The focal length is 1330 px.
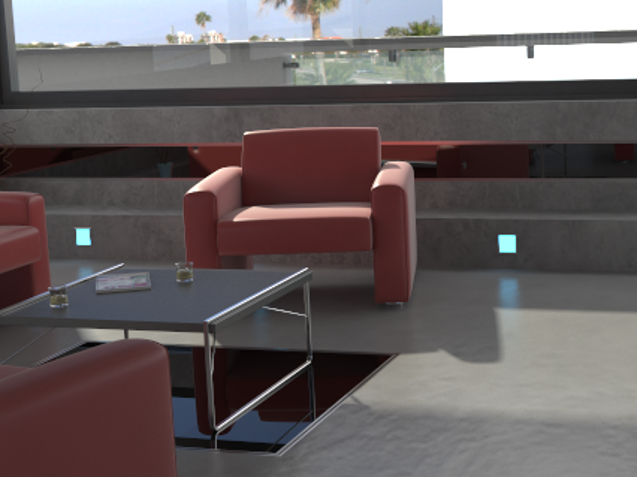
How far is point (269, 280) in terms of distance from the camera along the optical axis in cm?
578

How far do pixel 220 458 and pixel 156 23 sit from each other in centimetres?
490

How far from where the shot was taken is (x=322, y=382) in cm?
571

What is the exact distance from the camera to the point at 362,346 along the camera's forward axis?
626 cm

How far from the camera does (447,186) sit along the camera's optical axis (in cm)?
834

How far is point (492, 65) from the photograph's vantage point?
829cm

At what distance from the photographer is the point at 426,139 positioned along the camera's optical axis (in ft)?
27.4

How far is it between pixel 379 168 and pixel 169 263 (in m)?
1.71

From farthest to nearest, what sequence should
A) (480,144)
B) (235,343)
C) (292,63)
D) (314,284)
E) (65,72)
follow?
(65,72) > (292,63) > (480,144) > (314,284) > (235,343)

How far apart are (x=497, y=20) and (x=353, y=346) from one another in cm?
287

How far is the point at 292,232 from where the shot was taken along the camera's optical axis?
22.5ft

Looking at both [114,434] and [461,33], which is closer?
[114,434]

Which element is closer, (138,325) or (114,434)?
(114,434)

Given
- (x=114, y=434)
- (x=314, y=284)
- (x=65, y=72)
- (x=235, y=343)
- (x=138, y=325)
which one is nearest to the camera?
(x=114, y=434)

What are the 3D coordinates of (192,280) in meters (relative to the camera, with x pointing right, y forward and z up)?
(-0.55, 5.85, -0.18)

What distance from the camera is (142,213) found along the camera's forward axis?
8.82m

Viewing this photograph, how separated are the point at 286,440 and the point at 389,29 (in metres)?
4.15

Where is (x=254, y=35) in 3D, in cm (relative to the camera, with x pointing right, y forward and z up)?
(-42, 884, 135)

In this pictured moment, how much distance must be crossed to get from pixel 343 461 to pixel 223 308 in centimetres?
90

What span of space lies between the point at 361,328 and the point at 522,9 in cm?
265

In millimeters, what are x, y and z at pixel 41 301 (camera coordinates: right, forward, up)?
(-1144, 5606, -259)

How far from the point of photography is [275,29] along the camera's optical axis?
8778mm

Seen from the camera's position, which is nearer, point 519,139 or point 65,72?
point 519,139
